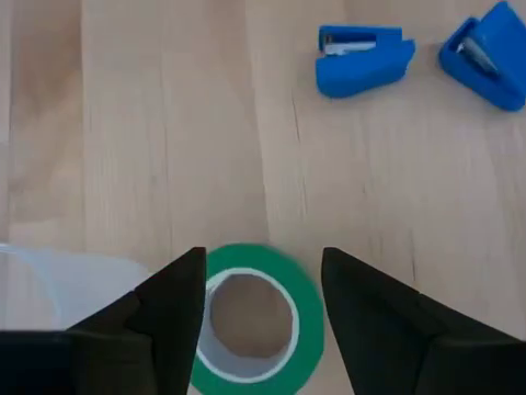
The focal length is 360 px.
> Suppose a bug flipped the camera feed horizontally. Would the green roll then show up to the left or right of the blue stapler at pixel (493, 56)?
Right.
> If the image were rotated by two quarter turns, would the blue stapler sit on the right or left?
Left.
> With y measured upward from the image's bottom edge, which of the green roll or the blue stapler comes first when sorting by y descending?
The blue stapler.
